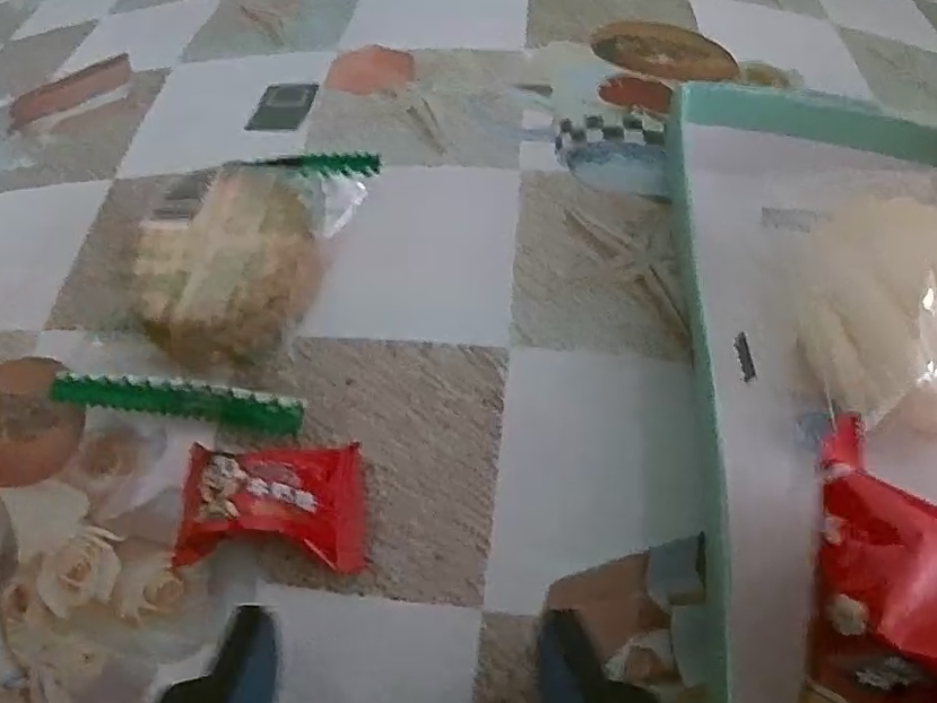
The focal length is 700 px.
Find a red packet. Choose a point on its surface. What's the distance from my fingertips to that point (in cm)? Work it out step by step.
Where the fingertips would meet: pixel (405, 632), depth: about 12.9 cm
Red packet: pixel (289, 493), depth: about 13.7 cm
Forward = object depth - fingertip depth = 13.7 - 12.9 = 0.8 cm
Right of the fingertips: about -2.3 cm
Down from the fingertips: about -2.6 cm
Total distance = sqrt(forward^2 + right^2 + down^2) = sqrt(0.8^2 + (-2.3)^2 + (-2.6)^2) = 3.6 cm
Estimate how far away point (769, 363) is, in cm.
14.3
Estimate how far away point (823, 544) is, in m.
0.080
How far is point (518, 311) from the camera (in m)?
0.163
